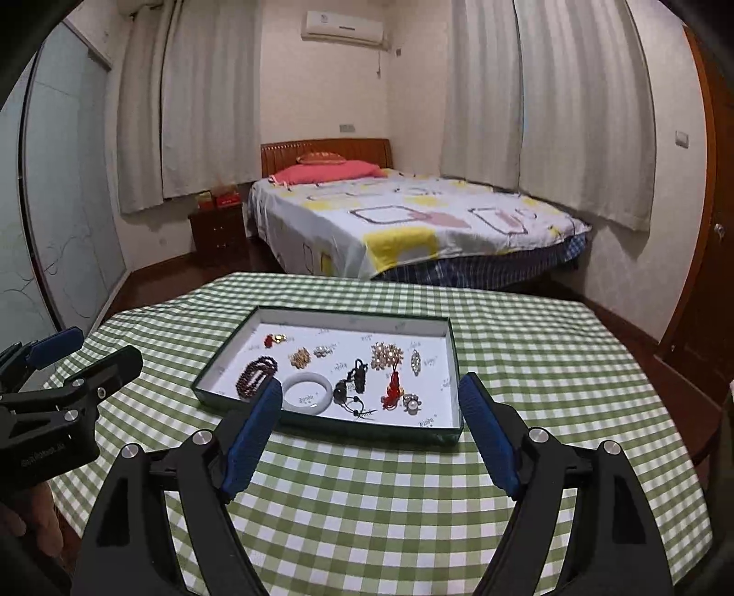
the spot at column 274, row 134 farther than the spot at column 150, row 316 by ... 167 cm
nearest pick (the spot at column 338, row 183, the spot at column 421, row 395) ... the spot at column 421, row 395
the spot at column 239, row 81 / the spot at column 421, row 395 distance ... 271 cm
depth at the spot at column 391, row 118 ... 256 cm
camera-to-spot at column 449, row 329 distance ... 42 cm
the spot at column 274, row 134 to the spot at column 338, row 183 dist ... 103 cm
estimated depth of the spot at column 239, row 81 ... 164 cm
